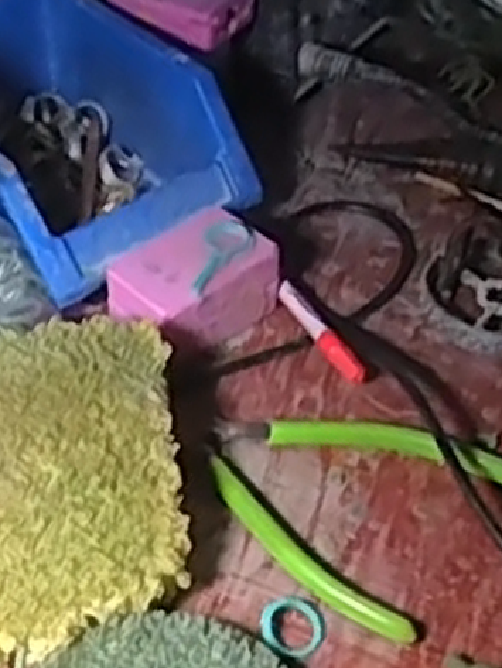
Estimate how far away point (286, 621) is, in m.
0.397
